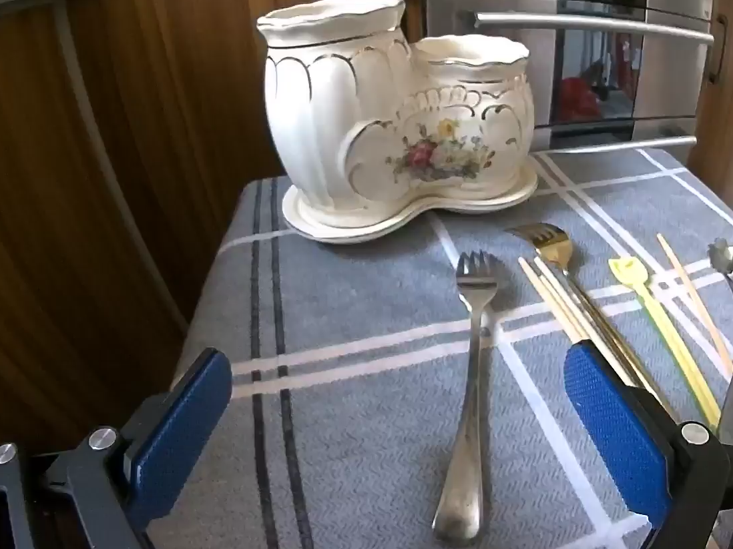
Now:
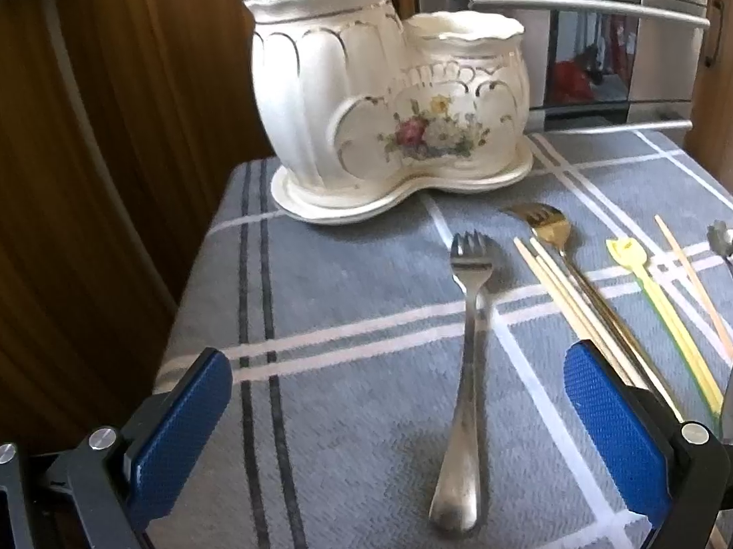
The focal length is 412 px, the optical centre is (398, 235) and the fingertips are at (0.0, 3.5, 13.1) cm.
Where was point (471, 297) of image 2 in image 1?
[476, 316]
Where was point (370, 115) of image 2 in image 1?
[380, 139]
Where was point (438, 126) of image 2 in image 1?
[445, 149]
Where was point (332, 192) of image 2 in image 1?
[342, 212]
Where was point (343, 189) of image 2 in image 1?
[353, 210]
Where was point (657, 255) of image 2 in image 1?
[659, 273]
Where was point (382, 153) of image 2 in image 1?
[390, 175]
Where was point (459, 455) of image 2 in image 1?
[463, 468]
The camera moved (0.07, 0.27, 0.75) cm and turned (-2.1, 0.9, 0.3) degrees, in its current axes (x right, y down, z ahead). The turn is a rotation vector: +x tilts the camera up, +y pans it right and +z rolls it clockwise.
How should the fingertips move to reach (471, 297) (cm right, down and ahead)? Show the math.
In image 1: (476, 316)
Lens distortion: small
Corrected for the turn = (476, 316) rotated by (2.1, -0.9, -0.3) degrees = (469, 300)
Disparity in y = 300 - 297 = 3 px, too small to triangulate
Estimated depth ~ 20.3 cm
Right of the camera = (x - centre x) * depth / focal length = (471 - 398) * 20.3 / 412 = 3.6 cm
Down from the camera = (y - centre y) * depth / focal length = (297 - 235) * 20.3 / 412 = 3.1 cm
Offset = (right, down, depth) - fingertips = (3.6, 3.1, 20.3) - (0.0, 3.5, 13.1) = (3.6, -0.4, 7.2) cm
Between the fingers? no
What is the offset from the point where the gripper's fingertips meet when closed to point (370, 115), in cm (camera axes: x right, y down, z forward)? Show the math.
In image 1: (380, 139)
Lens distortion: small
Corrected for the turn = (380, 139) rotated by (2.1, -0.9, -0.3) degrees = (373, 123)
Disparity in y = 123 - 115 = 8 px, too small to triangulate
Estimated depth ~ 20.8 cm
Right of the camera = (x - centre x) * depth / focal length = (370 - 398) * 20.8 / 412 = -1.4 cm
Down from the camera = (y - centre y) * depth / focal length = (115 - 235) * 20.8 / 412 = -6.1 cm
Offset = (right, down, depth) - fingertips = (-1.4, -6.1, 20.8) - (0.0, 3.5, 13.1) = (-1.4, -9.6, 7.7) cm
Between the fingers? no
